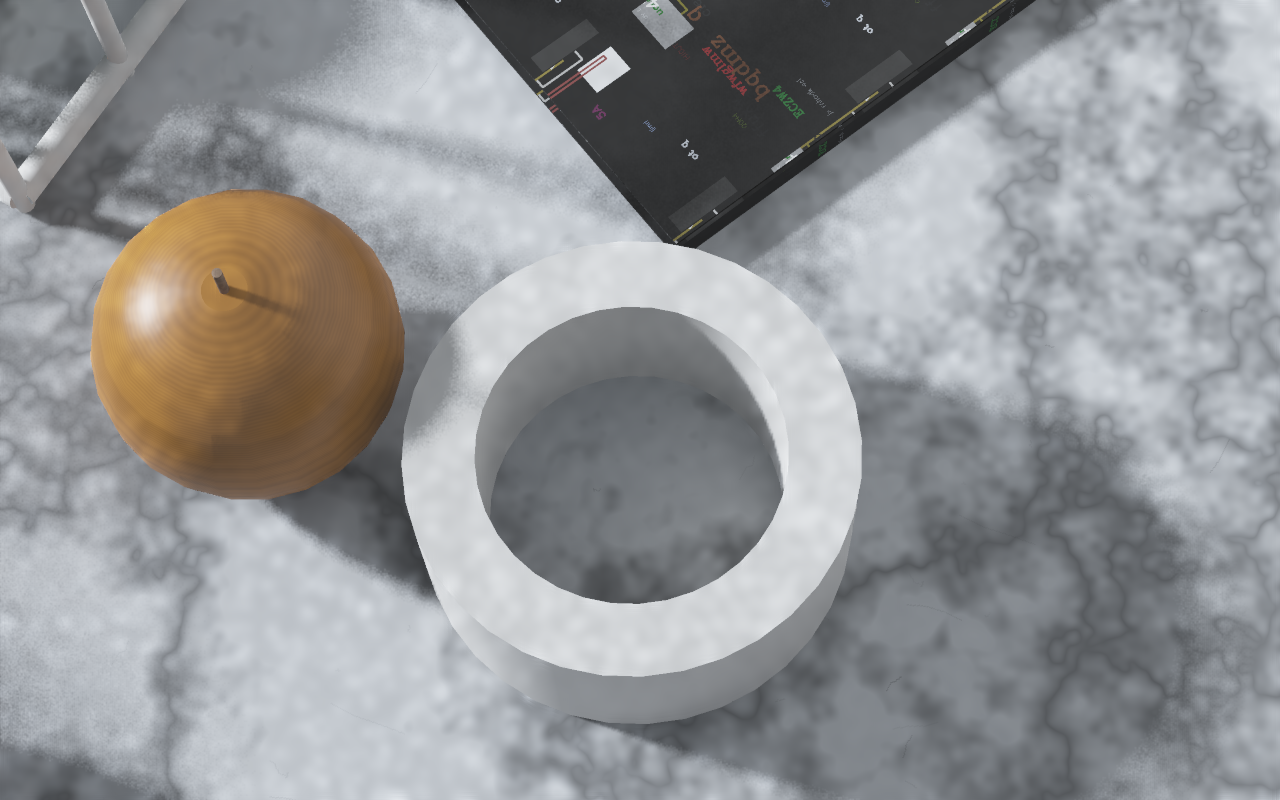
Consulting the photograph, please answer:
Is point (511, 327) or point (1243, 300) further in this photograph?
point (1243, 300)

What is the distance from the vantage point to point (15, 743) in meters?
0.667

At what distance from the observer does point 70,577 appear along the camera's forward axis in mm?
682

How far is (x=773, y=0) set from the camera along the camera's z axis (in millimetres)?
724

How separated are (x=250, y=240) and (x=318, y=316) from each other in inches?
0.99

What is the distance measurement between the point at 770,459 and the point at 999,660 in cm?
7.8

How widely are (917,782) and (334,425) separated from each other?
0.555ft

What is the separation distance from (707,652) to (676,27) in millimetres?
190

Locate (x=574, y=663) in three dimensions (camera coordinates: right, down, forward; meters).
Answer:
(-0.015, 0.062, 0.622)

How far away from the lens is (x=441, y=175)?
71.9cm

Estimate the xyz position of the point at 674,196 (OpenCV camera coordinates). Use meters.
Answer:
(0.009, -0.054, 0.705)

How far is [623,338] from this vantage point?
0.672m

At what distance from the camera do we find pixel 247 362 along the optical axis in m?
0.628

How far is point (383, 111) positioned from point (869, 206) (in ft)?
0.445

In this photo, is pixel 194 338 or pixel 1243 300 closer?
pixel 194 338

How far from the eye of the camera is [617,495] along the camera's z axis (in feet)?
2.251

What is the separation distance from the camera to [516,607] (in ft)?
2.056

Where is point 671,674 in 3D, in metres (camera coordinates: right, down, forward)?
(0.007, 0.064, 0.622)

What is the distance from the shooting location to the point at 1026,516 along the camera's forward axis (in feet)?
2.236

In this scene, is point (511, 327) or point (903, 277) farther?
point (903, 277)

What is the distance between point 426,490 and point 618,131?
5.05 inches
